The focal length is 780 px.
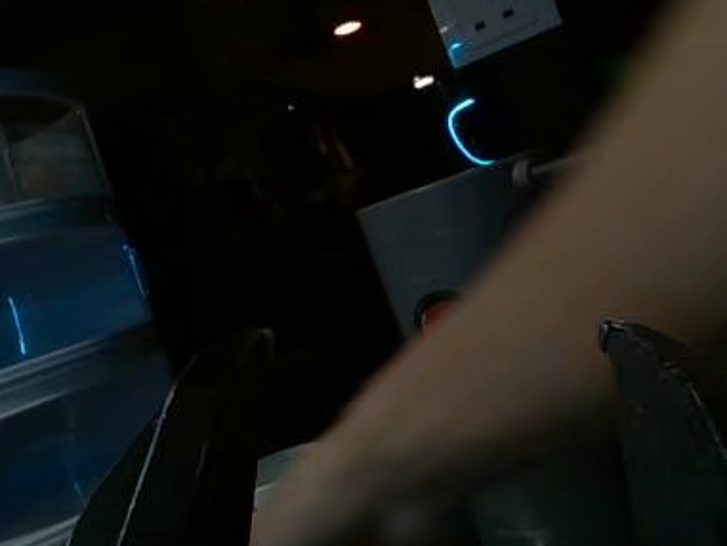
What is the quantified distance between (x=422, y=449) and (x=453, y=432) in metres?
0.014

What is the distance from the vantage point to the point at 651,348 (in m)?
0.095

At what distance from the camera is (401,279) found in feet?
1.523

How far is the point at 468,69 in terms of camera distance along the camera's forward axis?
59.4 cm

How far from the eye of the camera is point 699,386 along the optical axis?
0.084 m

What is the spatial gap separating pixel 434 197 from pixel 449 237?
2.4 centimetres

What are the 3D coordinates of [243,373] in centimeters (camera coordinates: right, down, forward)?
(-1.4, 1.2, 9.2)

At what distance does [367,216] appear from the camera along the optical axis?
0.470 meters

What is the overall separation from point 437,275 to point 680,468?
1.186 ft

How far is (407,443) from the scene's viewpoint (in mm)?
231

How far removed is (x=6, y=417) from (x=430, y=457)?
14.84 inches

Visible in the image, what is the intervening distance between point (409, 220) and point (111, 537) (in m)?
0.386

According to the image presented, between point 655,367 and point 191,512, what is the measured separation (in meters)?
0.055

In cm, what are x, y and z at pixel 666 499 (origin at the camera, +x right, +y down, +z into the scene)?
(3.5, 2.6, 8.9)

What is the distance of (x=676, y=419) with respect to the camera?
0.086 metres

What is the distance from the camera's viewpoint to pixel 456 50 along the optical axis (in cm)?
59.5

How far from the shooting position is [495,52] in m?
0.583

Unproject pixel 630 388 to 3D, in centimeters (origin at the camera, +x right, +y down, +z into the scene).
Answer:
(3.5, 1.5, 10.0)
